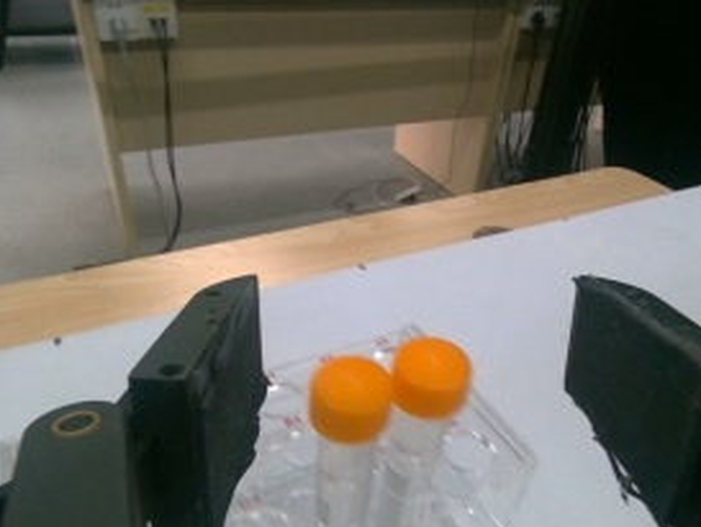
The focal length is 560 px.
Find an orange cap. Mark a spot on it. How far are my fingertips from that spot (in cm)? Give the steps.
Where the fingertips would meet: at (408, 318), depth ≈ 11.2 cm
Orange cap: at (350, 384), depth ≈ 13.6 cm
Ahead = object depth - fingertip depth = 13.6 - 11.2 = 2.4 cm
Right of the fingertips ≈ -1.2 cm
Down from the fingertips ≈ 1.6 cm
Total distance = √(ahead² + right² + down²) = √(2.4² + (-1.2)² + 1.6²) = 3.1 cm
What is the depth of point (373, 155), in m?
2.389
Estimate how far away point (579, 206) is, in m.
0.546
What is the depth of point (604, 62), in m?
1.375
